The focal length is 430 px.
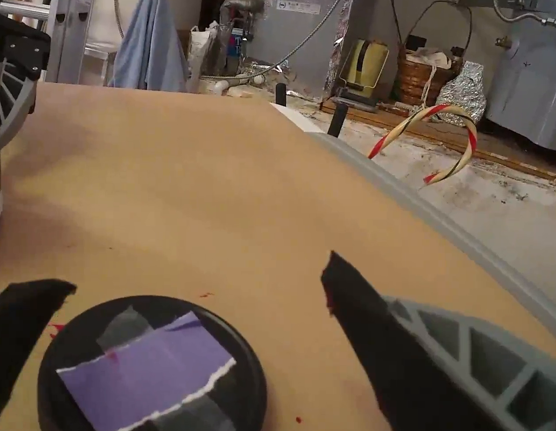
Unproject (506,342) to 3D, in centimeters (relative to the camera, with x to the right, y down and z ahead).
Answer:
(4.3, 2.4, 8.4)

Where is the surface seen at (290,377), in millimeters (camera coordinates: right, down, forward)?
(6, 59, 160)

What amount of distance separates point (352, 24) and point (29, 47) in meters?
1.386

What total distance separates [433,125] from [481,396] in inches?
55.41

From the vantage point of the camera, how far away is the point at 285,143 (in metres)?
0.381

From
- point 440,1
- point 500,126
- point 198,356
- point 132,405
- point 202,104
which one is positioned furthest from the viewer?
point 440,1

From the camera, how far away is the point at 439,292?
229mm

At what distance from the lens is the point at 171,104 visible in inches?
16.41

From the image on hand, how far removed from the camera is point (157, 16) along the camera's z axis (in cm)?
109.0

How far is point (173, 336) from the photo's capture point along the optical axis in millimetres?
148

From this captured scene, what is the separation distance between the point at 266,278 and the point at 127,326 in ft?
0.258

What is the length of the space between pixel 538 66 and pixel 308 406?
1459 millimetres

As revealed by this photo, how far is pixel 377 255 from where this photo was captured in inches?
9.78

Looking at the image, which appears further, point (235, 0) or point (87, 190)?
point (235, 0)

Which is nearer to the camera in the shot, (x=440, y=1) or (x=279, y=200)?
(x=279, y=200)

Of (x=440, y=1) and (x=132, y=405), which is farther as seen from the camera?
(x=440, y=1)

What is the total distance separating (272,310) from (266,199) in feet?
0.339

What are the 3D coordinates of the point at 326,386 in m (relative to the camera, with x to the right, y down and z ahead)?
(0.019, 0.062, 0.161)

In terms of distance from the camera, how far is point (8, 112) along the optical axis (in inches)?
8.64

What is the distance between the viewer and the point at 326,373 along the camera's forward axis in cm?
16.6

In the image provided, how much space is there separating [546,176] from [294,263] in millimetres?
1243

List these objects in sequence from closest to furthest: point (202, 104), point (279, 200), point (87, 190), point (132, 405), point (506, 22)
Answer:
1. point (132, 405)
2. point (87, 190)
3. point (279, 200)
4. point (202, 104)
5. point (506, 22)

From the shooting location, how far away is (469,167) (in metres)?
1.235
